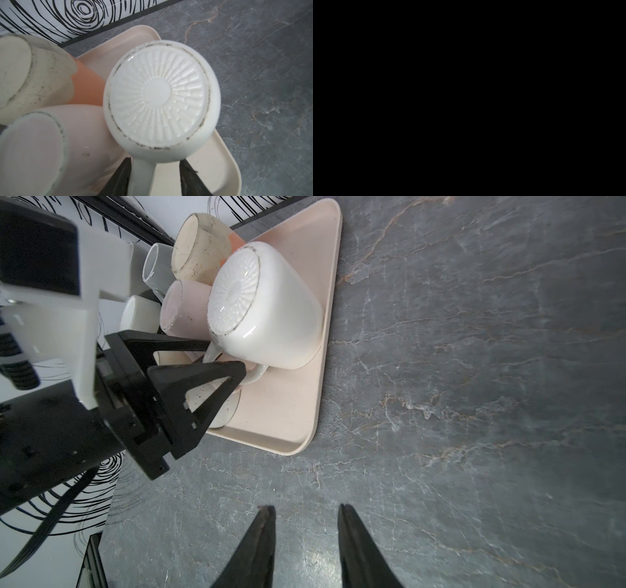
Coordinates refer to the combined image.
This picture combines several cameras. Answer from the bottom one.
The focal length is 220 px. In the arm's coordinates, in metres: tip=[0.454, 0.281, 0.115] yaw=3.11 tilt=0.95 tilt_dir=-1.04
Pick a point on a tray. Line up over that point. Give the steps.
Tray: pixel (281, 405)
Spot straight below the gripper: (380, 489)
Error right in the image ≈ -0.101 m
Error up in the image ≈ 0.076 m
Image right, in the arm's axes = (cos(yaw), sin(yaw)) = (cos(3.11), sin(3.11)) = (-1.000, 0.032)
Image up, in the arm's axes = (-sin(yaw), cos(yaw)) = (-0.032, -1.000)
Move = error right * image right + error up * image up = -0.101 * (-1.000, 0.032) + 0.076 * (-0.032, -1.000) = (0.099, -0.079) m
Goal = tip + move = (0.454, 0.281) + (0.099, -0.079) = (0.553, 0.202) m
Distance to move = sqrt(0.099^2 + (-0.079)^2) = 0.127 m
Lined up before moving (within 0.02 m)? 0.127 >= 0.02, so no
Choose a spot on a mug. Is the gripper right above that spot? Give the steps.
Mug: pixel (271, 311)
Spot straight below the gripper: (380, 489)
Error right in the image ≈ -0.041 m
Error up in the image ≈ 0.122 m
Image right, in the arm's axes = (cos(yaw), sin(yaw)) = (cos(3.11), sin(3.11)) = (-1.000, 0.032)
Image up, in the arm's axes = (-sin(yaw), cos(yaw)) = (-0.032, -1.000)
Move = error right * image right + error up * image up = -0.041 * (-1.000, 0.032) + 0.122 * (-0.032, -1.000) = (0.037, -0.123) m
Goal = tip + move = (0.454, 0.281) + (0.037, -0.123) = (0.491, 0.158) m
Distance to move = sqrt(0.037^2 + (-0.123)^2) = 0.128 m
Lined up (within 0.02 m)? 0.128 >= 0.02, so no
